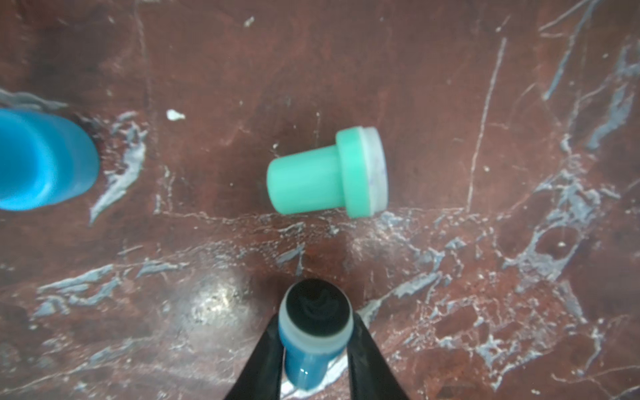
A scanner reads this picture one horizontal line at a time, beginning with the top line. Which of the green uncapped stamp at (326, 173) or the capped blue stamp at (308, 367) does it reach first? the green uncapped stamp
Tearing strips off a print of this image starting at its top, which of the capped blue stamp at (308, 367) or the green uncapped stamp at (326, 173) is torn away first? the green uncapped stamp
